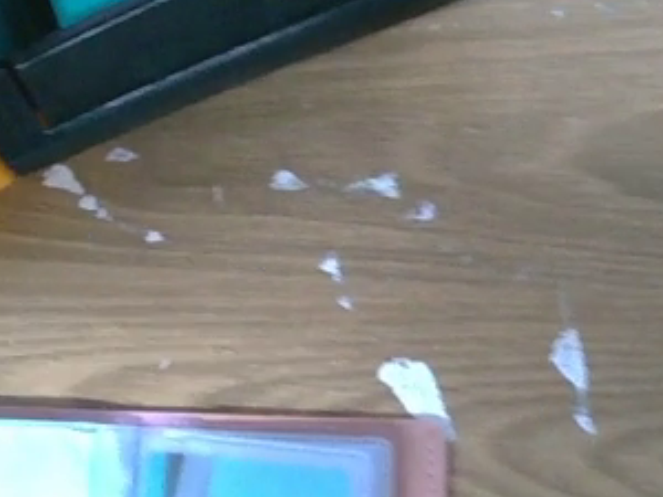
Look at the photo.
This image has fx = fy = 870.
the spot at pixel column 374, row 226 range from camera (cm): 21
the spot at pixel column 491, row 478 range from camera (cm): 19
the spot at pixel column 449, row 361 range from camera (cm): 20
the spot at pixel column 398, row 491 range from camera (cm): 20
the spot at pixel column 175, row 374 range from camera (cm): 22
